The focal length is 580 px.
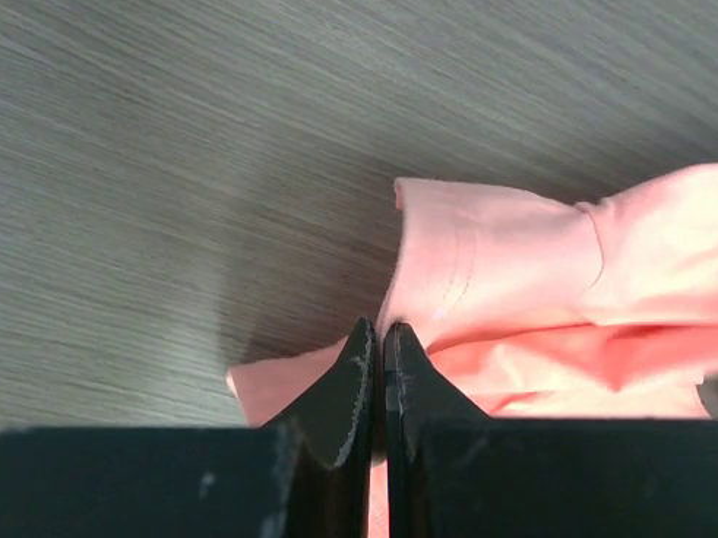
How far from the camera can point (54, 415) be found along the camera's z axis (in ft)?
0.947

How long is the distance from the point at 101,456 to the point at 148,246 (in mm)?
272

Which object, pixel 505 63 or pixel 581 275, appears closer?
pixel 581 275

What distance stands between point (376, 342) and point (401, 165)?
20.6 cm

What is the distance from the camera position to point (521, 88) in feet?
1.096

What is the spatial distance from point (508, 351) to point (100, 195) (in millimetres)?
221

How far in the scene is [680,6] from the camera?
0.358 meters

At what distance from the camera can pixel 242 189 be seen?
29.8 cm

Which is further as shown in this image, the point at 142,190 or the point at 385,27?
the point at 385,27

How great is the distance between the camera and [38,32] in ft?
0.870

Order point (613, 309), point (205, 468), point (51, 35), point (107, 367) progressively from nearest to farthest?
point (205, 468) < point (51, 35) < point (107, 367) < point (613, 309)

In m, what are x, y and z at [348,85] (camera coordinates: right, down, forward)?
(-0.005, -0.098, 0.306)

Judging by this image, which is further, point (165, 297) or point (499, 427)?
point (165, 297)

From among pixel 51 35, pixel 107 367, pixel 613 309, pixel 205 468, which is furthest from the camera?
pixel 613 309

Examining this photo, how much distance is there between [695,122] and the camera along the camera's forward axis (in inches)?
14.68

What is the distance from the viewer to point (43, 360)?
284mm

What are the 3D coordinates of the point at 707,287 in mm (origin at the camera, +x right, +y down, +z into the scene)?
(214, 11, 337)

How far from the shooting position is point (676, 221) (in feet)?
1.061

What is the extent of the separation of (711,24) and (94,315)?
0.419m

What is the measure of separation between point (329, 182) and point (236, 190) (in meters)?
0.049

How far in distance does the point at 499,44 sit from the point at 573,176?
9.3cm

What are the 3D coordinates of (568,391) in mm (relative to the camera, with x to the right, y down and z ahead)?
(124, 72, 332)

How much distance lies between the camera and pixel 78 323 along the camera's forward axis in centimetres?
28.6
